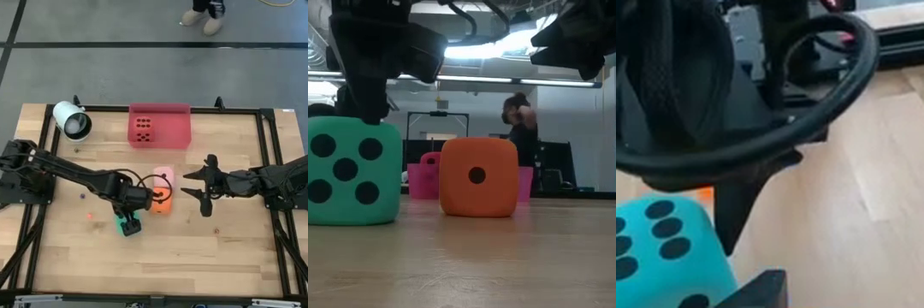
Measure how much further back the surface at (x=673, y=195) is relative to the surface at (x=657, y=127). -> Along the optical axis, the surface at (x=673, y=195) is offset behind the surface at (x=657, y=127) by 0.137 m.
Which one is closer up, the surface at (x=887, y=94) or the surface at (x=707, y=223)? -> Of the two, the surface at (x=887, y=94) and the surface at (x=707, y=223), the one nearest the camera is the surface at (x=707, y=223).
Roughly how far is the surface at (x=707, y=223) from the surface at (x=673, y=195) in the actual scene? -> distance from the surface at (x=707, y=223) to the surface at (x=673, y=195) is roughly 0.032 m
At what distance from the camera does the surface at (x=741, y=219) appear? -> Along the camera's viewing axis, the surface at (x=741, y=219) is 0.328 m out.
